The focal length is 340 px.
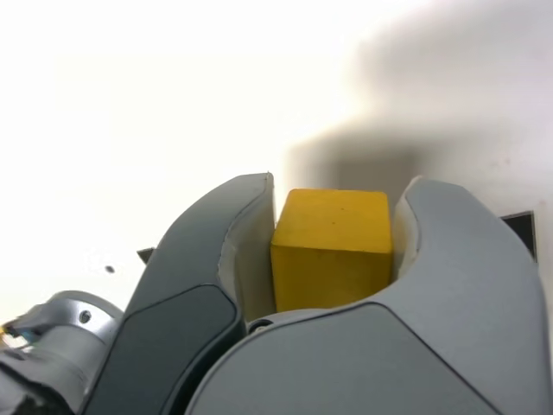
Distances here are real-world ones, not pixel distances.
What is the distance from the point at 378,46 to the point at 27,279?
385mm

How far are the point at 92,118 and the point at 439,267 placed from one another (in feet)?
0.782

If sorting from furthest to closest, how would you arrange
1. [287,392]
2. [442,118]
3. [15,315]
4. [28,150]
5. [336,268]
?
[15,315] > [28,150] > [442,118] > [336,268] > [287,392]

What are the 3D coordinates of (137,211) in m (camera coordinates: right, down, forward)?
(-0.107, 0.003, 0.266)

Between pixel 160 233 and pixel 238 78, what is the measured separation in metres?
0.141

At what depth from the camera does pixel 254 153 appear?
220 mm

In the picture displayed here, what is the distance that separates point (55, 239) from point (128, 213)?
0.090 metres

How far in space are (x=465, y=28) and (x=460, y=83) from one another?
0.085 ft

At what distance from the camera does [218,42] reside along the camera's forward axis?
0.189 metres

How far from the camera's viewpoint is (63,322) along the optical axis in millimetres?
325

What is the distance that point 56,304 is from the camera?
33.1 cm

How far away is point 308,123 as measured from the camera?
0.203 metres

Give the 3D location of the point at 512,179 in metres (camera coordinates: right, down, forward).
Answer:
(0.140, -0.017, 0.196)

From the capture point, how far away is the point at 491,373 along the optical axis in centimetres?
5.1

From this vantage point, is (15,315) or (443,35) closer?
(443,35)

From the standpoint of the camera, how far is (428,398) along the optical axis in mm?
49

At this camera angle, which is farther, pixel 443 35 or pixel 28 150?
pixel 28 150

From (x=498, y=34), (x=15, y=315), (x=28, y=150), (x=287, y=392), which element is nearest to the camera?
(x=287, y=392)

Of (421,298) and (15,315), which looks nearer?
(421,298)

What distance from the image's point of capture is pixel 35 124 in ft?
0.796

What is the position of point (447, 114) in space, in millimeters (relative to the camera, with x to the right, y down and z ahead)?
(96, -52, 185)

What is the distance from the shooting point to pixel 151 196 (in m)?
0.255

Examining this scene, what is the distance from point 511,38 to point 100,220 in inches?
11.78
